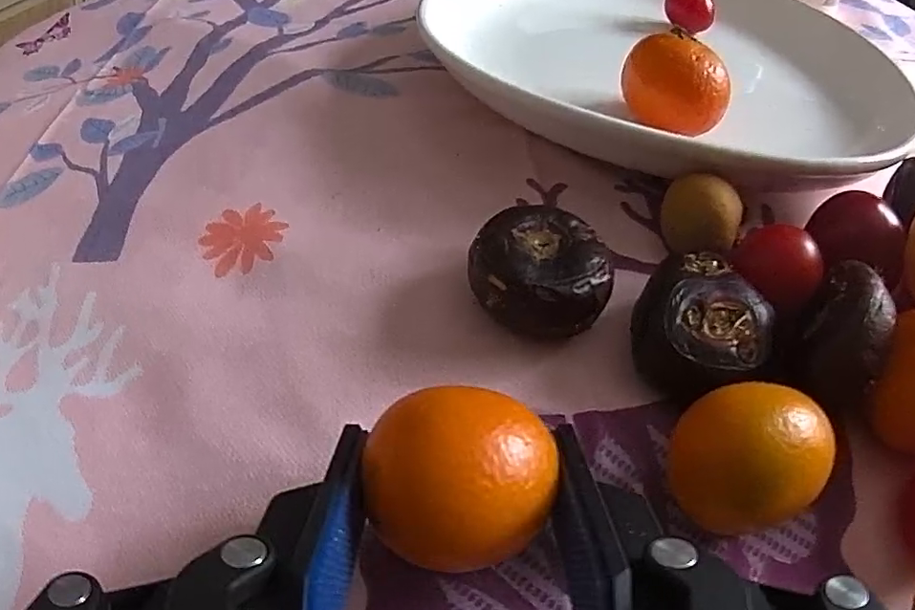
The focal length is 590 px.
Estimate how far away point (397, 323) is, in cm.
17.0
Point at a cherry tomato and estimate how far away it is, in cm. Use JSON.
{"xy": [780, 261], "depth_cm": 15.2}
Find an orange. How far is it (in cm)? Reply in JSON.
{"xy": [462, 468], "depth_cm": 9.5}
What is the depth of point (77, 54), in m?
0.35
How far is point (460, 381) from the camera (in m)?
0.16
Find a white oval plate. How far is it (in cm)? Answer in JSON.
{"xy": [536, 32], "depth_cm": 29.5}
